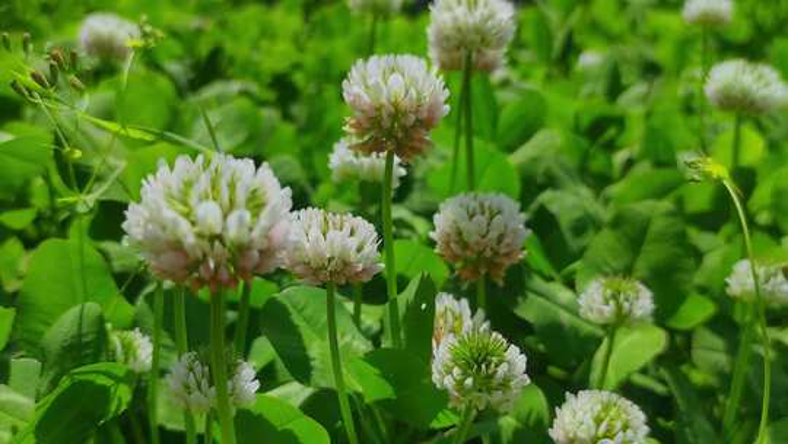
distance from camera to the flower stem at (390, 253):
27.6 centimeters
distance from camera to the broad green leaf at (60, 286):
29.1 centimeters
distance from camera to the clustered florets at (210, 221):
21.5 centimeters
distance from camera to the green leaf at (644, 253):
31.8 centimeters
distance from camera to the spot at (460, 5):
32.8 centimeters
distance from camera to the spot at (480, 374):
24.9 centimeters
